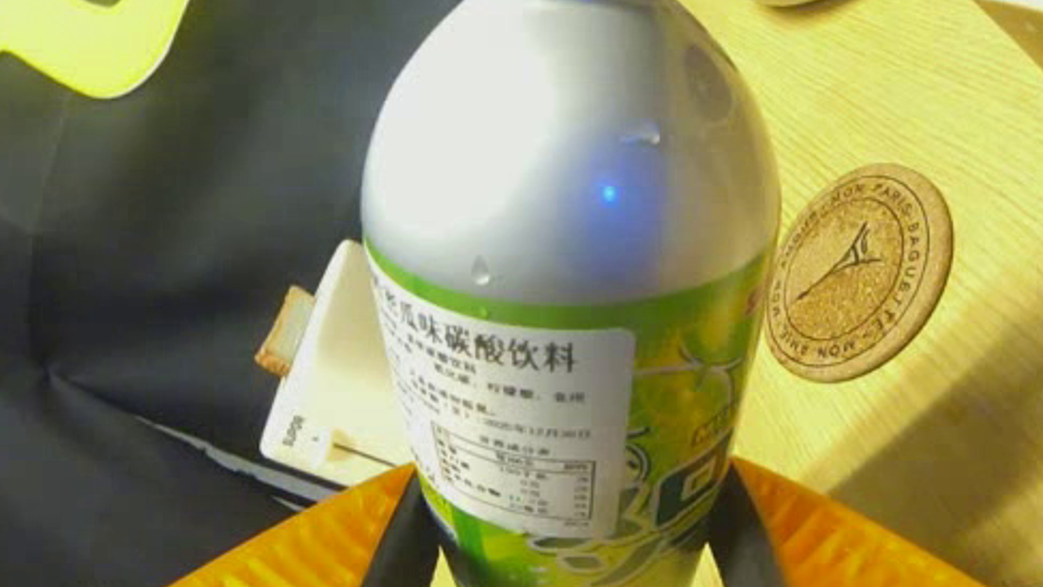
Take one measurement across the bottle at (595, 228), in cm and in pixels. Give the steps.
Actual span ≈ 5.3 cm
Edges: (363, 179), (765, 265)
Apparent span = √((765 − 363)² + (265 − 179)²) = 411 px
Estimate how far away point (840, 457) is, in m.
0.227
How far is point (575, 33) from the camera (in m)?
0.081
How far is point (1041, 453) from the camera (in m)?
0.158
